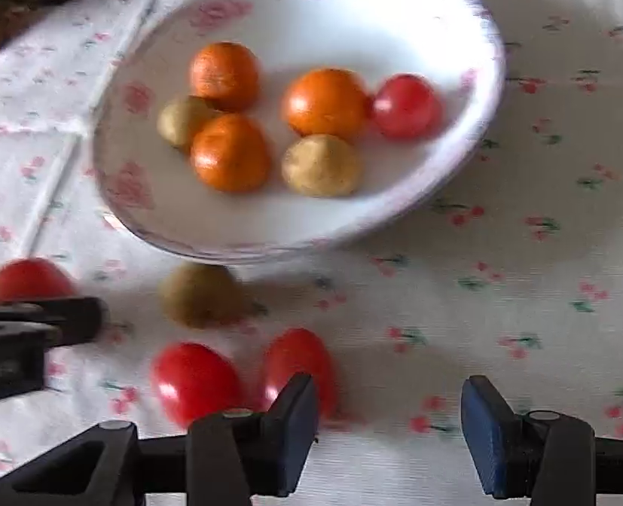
I'd like the distance from the camera to the point at x=224, y=166.
(1) 8.7 in
(2) 18.8 in
(1)
When you look at this photo, can you tell me which of the two, the point at x=452, y=100 or the point at x=499, y=425, is positioned farther away from the camera that took it?
(1) the point at x=499, y=425
(2) the point at x=452, y=100
(2)
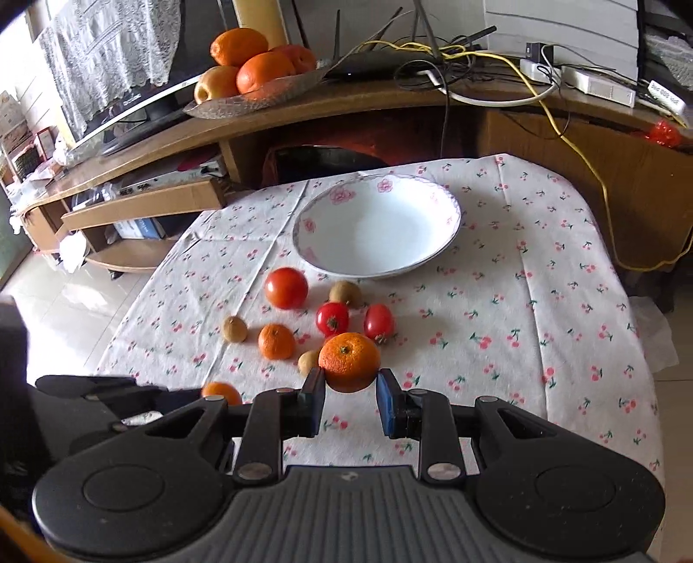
I'd like the distance from the camera to the point at x=428, y=414.
(1) 1.1 in
(2) 2.3 in
(3) 3.3 in
(4) 1.6 in
(3)
When you look at this photo, can you tell me which of the two, the point at x=373, y=392 or the point at x=111, y=286, is positioned farther away from the camera that took it?
(1) the point at x=111, y=286
(2) the point at x=373, y=392
(1)
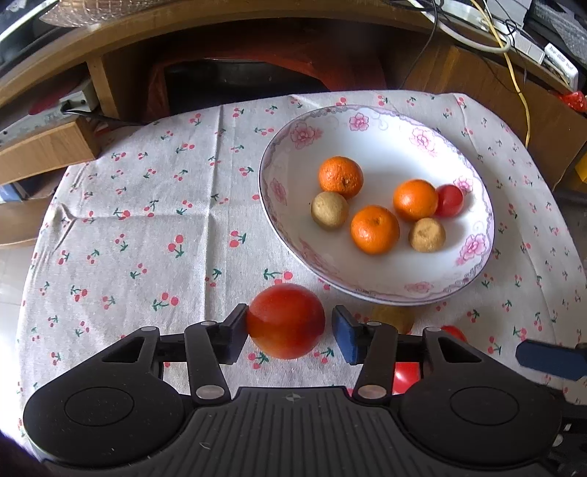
I'd like the distance from the camera to the point at x=114, y=236.
(1) 4.0 in
(2) 2.1 in
(3) 7.5 in
(3)
When you look at this photo, can you tell me which of the two, the point at x=329, y=56 or the point at x=458, y=217, is positioned farther away from the camera that took it?
(1) the point at x=458, y=217
(2) the point at x=329, y=56
(2)
